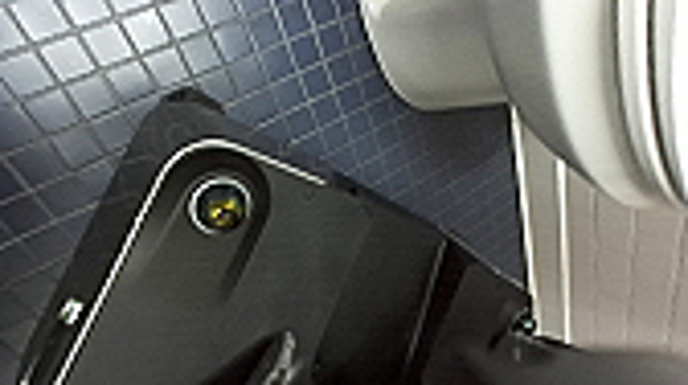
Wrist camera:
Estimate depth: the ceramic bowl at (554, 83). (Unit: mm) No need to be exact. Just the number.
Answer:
335
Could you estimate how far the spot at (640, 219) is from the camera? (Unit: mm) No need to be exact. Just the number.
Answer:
770
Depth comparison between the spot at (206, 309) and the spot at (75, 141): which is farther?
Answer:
spot at (75, 141)
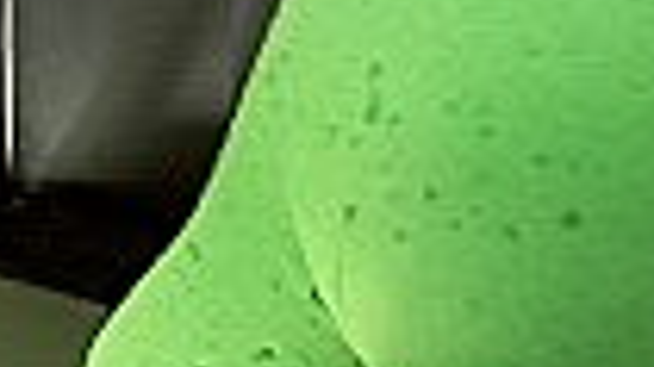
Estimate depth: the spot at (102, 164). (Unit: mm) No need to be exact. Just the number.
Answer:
342
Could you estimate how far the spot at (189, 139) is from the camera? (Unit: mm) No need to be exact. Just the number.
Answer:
313
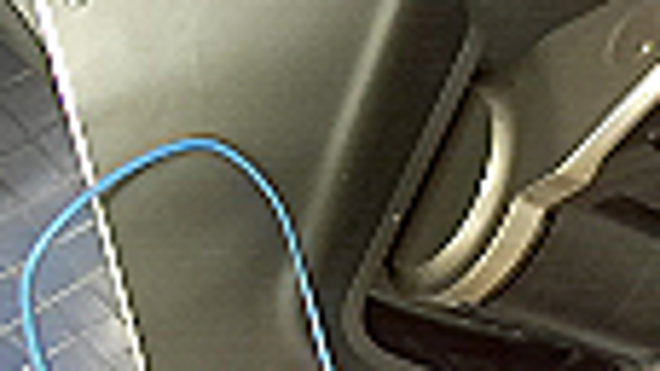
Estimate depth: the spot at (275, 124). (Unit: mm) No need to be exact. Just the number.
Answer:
277
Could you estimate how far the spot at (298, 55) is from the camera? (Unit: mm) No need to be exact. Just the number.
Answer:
276
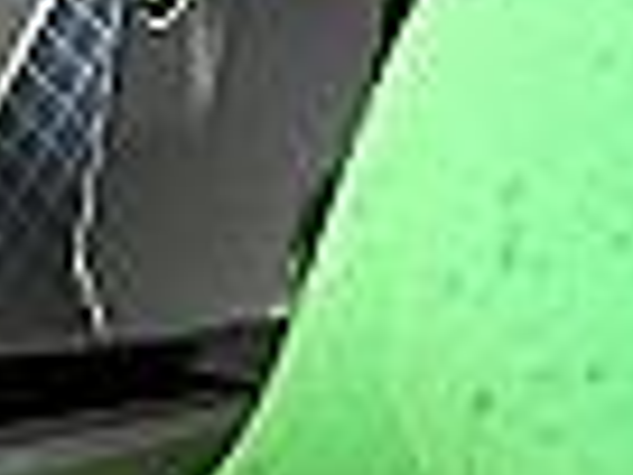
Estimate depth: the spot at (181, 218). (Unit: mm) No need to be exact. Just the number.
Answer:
579
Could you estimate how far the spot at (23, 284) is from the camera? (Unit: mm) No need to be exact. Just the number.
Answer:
1138
